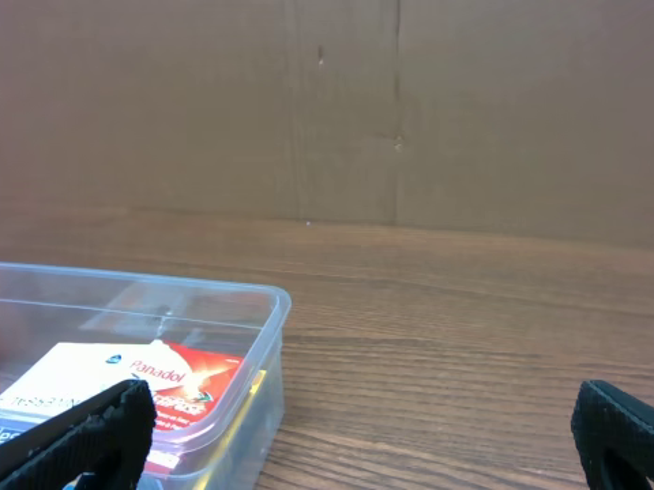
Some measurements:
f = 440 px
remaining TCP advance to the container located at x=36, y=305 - 22.5 centimeters.
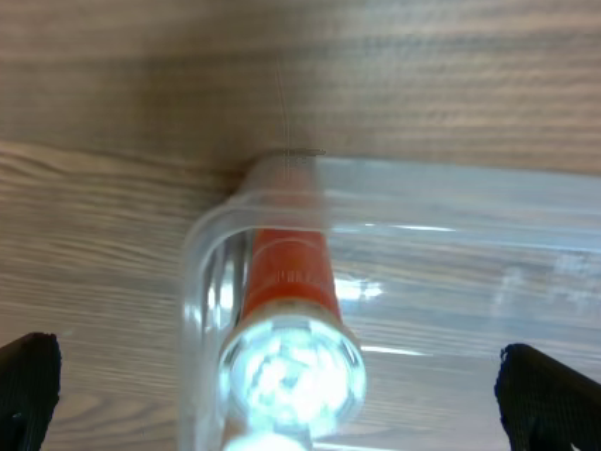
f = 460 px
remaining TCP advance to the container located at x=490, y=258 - 13.6 centimeters.
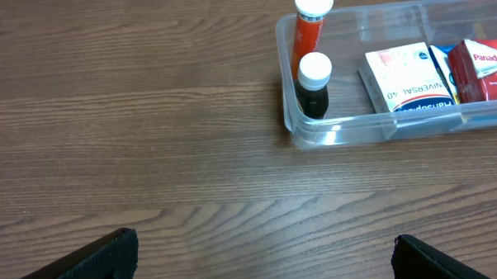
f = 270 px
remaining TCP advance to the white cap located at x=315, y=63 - 18.1 centimeters.
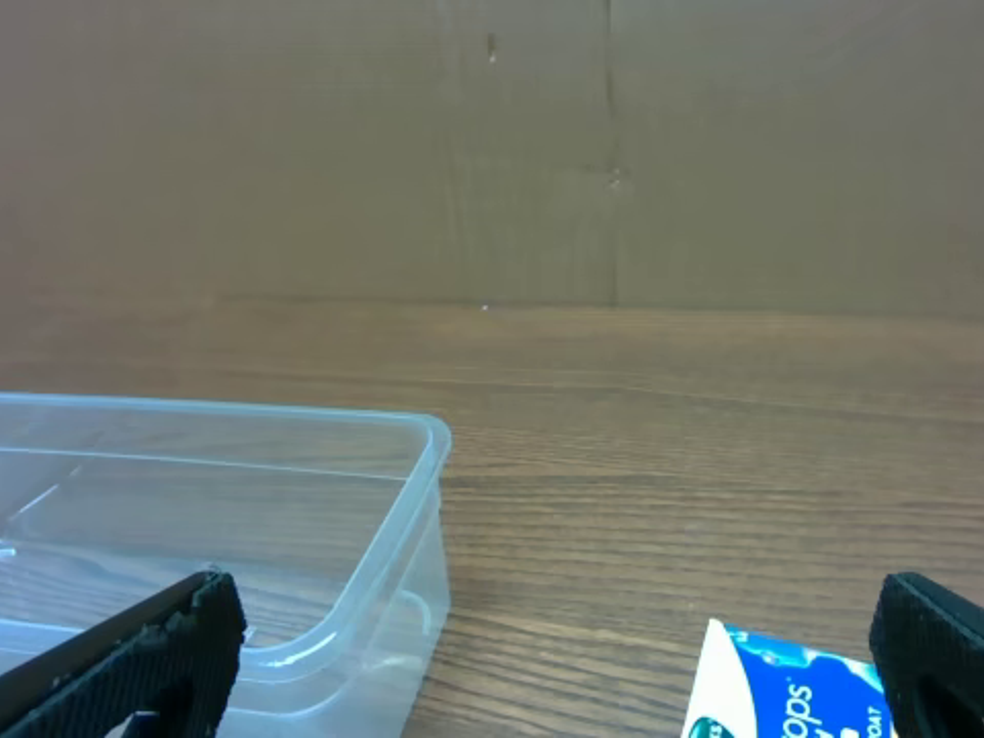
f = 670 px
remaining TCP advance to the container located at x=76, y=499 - 24.0 centimeters.
